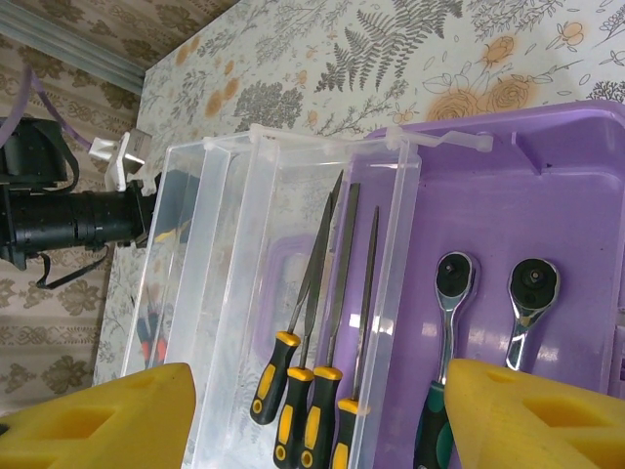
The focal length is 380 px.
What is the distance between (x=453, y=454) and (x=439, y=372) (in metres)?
0.05

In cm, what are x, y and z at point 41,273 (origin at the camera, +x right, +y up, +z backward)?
(-49.1, -7.0, -67.6)

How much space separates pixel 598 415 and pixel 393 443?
0.24 meters

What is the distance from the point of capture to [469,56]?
0.29 meters

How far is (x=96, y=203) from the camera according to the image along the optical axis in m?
0.38

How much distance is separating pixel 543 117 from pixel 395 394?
0.20 meters

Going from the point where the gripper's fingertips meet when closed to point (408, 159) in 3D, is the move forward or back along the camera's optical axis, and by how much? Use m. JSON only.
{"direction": "forward", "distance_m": 0.109}

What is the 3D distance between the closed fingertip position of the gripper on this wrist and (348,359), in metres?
0.14

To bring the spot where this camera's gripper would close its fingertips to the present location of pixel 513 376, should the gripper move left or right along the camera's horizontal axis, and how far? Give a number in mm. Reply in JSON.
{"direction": "right", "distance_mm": 40}

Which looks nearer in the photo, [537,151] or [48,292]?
[537,151]

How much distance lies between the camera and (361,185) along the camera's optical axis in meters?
0.24

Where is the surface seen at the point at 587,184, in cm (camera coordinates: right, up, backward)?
(16.0, 2.9, -22.2)

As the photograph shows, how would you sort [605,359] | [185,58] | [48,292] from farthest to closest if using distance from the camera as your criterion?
[48,292] > [185,58] > [605,359]

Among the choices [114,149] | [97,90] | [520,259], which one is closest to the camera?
[520,259]

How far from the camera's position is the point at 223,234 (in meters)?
0.28

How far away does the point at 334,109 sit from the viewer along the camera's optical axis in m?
0.38

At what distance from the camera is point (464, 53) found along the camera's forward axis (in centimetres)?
29.4

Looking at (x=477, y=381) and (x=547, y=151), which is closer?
(x=477, y=381)

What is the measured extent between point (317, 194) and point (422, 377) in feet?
0.61

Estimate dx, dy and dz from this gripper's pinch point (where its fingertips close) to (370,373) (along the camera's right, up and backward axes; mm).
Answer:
(26, -34, -96)

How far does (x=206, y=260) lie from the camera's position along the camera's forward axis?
27.6 cm

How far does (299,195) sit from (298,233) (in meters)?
0.04

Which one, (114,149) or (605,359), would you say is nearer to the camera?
(605,359)

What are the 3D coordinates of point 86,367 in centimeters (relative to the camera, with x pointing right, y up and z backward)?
(-43.9, -25.6, -72.2)

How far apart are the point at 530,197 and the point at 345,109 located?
19.3 cm

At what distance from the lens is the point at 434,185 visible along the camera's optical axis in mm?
288

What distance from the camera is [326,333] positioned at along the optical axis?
23.5 cm
